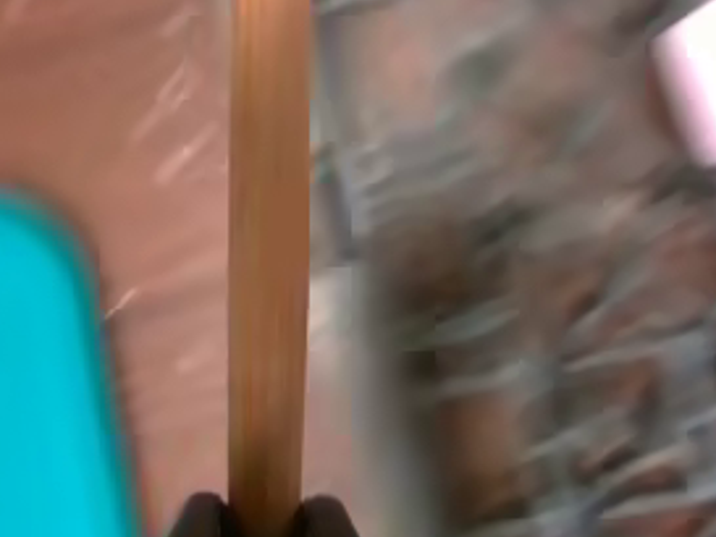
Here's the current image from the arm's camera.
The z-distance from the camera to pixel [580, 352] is 30.7 cm.
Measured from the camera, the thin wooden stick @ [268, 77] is 8.0 cm away.
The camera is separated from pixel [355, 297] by 31.2 cm.
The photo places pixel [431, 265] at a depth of 30.9 cm.
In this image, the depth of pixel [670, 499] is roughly 30.8 cm.
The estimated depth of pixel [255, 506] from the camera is 8.8 cm.
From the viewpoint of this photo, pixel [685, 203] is 30.2 cm away.
